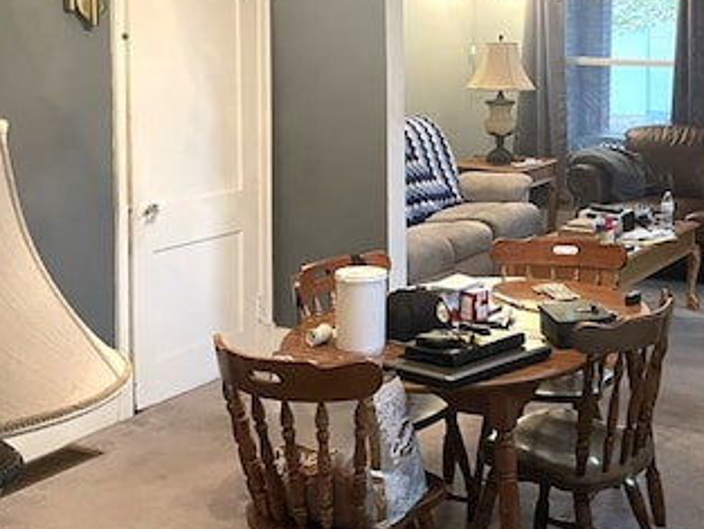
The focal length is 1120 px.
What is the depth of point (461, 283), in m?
3.154
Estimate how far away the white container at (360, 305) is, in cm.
274.4
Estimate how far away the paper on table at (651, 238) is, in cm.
558.4
